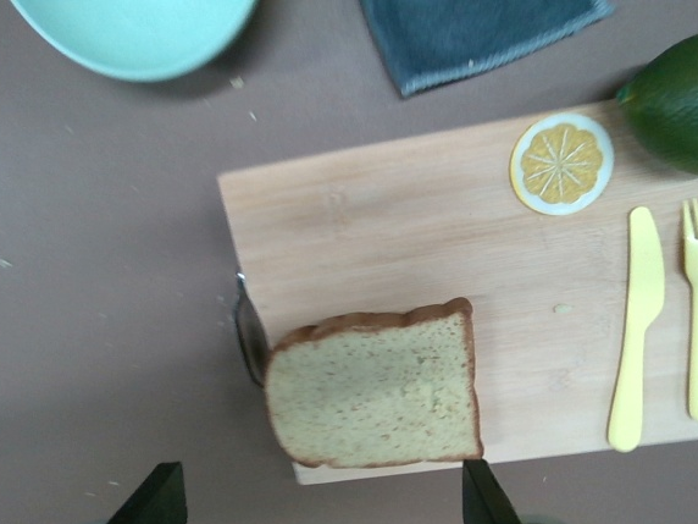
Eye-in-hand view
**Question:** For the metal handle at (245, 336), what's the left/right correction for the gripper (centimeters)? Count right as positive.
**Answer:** -6.5

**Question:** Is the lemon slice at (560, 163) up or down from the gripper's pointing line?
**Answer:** up

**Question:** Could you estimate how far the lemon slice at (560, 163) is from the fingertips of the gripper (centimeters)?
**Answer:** 22.0

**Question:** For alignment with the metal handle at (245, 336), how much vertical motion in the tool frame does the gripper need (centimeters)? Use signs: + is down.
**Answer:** -1.0

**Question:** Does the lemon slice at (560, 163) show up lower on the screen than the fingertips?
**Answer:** no

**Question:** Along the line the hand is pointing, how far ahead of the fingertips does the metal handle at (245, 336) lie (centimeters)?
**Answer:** 17.4

